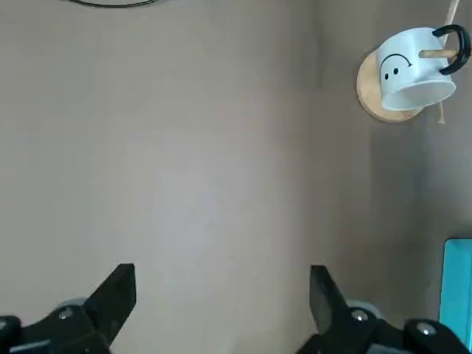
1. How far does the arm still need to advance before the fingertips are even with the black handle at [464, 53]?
0.238m
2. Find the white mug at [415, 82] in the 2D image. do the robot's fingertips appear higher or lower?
lower
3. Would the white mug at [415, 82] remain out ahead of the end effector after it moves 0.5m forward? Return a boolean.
false
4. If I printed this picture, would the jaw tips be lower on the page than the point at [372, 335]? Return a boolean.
false
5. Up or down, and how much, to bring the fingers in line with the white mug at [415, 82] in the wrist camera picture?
up: 0.137m
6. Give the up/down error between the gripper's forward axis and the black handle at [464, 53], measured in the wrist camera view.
up: 0.168m
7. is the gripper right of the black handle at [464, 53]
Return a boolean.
false
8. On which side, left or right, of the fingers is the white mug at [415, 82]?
right
